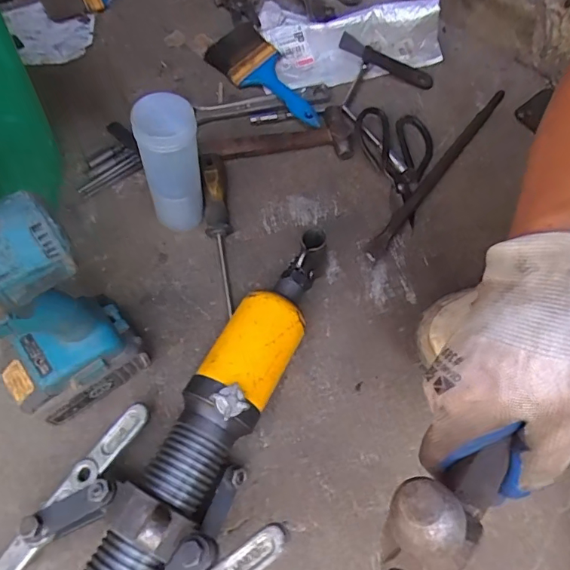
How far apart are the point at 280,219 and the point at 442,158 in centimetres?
23.3

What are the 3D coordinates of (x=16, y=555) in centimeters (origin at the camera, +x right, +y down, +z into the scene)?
(-21.9, 22.0, 37.6)

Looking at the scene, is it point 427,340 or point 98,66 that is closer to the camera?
point 427,340

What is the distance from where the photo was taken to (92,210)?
21.48 inches

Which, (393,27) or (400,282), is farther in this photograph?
(393,27)

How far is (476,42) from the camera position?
27.01 inches

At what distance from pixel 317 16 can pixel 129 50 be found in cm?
27.6

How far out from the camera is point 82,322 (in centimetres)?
36.8

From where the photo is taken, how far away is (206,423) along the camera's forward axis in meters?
0.39

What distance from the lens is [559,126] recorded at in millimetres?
300

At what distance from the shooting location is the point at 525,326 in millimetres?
242

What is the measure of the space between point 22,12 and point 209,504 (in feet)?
2.43

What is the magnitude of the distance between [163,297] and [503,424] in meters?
0.37

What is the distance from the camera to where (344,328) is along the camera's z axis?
506 millimetres

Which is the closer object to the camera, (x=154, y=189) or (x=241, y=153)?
(x=154, y=189)

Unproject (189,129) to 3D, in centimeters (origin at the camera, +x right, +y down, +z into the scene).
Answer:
(-8.5, -13.8, 41.0)

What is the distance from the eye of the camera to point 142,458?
0.44 metres

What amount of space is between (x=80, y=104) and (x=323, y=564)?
592 millimetres

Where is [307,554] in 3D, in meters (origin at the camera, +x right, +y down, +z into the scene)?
(0.021, 0.243, 0.416)

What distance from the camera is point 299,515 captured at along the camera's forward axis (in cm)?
43.0

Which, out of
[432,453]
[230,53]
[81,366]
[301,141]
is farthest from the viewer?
[230,53]

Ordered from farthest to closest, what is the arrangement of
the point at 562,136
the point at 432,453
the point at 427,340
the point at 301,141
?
the point at 301,141 > the point at 427,340 > the point at 562,136 > the point at 432,453

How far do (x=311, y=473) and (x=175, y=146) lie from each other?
0.33 metres
